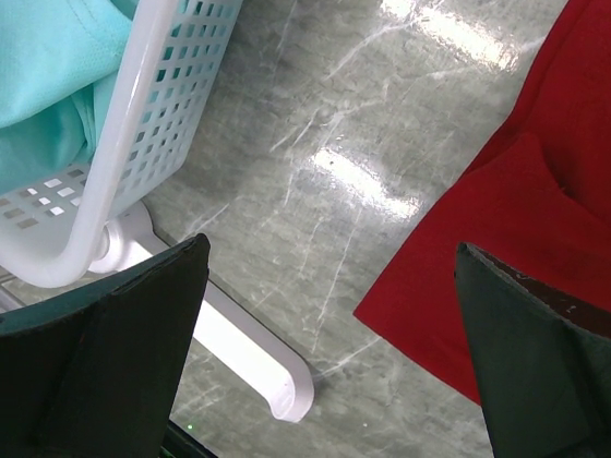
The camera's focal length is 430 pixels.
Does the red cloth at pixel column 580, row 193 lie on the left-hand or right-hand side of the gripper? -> right
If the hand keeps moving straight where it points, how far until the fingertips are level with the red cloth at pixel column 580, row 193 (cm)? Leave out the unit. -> 5.6
